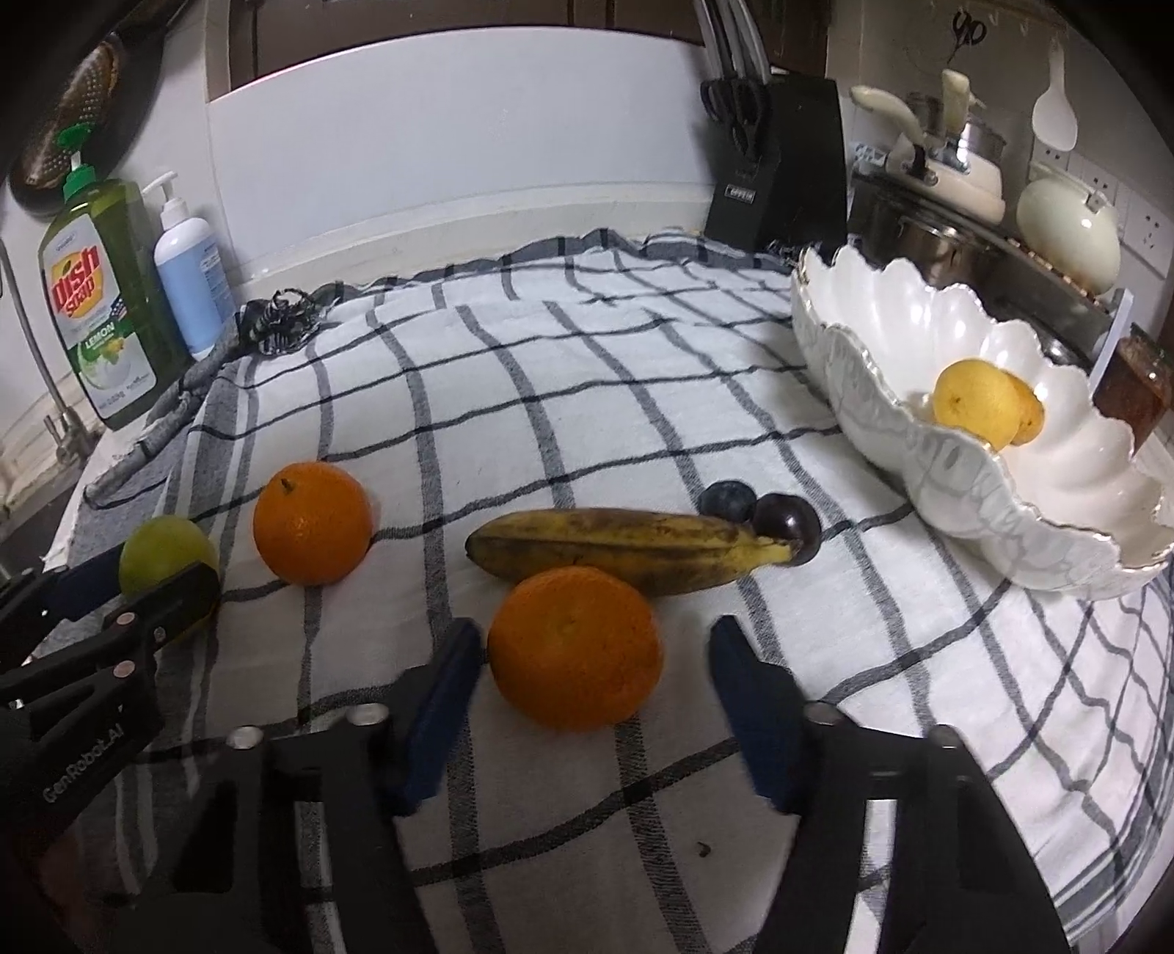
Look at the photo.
Q1. What displacement of the banana seen at 666,555, in camera-frame left/right, up/down and forward/back, would make it coincide with the orange seen at 577,657? Answer in inches.
A1. 1.0 inches to the left; 0.8 inches down; 1.2 inches back

Q2. Horizontally in the image, is the round yellow fruit seen at 976,398 on the left or the right of the checked cloth seen at 596,369?
A2. right

Q3. To head to the round yellow fruit seen at 976,398, should the banana move down or up in the image?
A3. up

Q4. When the orange seen at 577,657 is moved over to the checked cloth seen at 596,369, does it end up farther from the camera or closer to it?
A4. farther

Q5. Okay, so there's the orange seen at 577,657. Is the round yellow fruit seen at 976,398 farther from the camera than that, or closer?
A5. farther

Q6. width of the orange seen at 577,657 more than 3.8 inches?
A6. no

